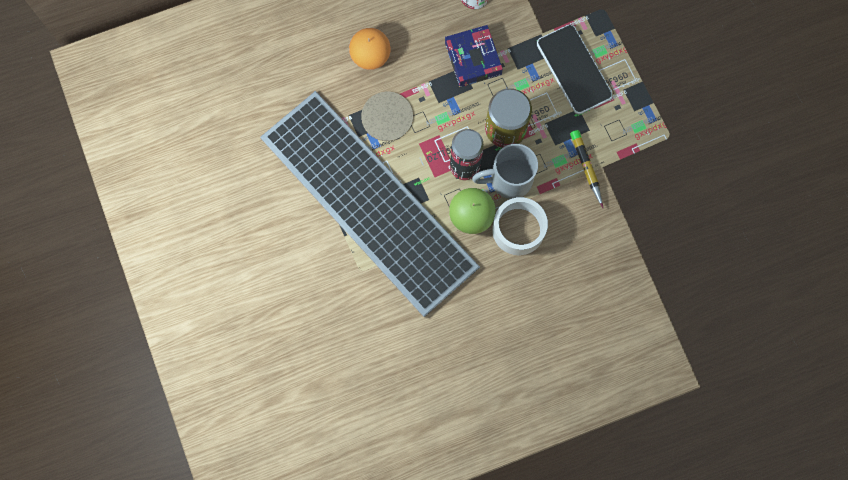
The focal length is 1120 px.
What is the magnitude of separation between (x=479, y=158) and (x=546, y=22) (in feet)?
3.669

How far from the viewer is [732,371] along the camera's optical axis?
268.2 cm

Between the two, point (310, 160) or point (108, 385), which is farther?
point (108, 385)

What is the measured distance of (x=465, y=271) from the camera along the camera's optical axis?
1919 mm

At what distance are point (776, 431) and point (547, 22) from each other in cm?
116.5

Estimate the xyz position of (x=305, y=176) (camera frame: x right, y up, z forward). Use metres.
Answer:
(-0.208, 0.111, 1.957)

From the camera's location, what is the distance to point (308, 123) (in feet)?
6.491

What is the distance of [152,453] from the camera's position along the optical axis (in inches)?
103.76

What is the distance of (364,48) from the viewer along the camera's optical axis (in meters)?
1.958

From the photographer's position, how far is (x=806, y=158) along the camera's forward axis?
9.197 ft

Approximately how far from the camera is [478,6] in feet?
6.666

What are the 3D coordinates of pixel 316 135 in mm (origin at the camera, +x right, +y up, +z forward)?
(-190, 185, 1974)

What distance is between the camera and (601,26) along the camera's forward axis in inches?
80.29

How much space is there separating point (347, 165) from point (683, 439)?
3.876 ft

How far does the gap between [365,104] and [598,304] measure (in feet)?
1.785

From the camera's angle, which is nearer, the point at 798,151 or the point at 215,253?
the point at 215,253

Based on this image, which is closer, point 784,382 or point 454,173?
point 454,173
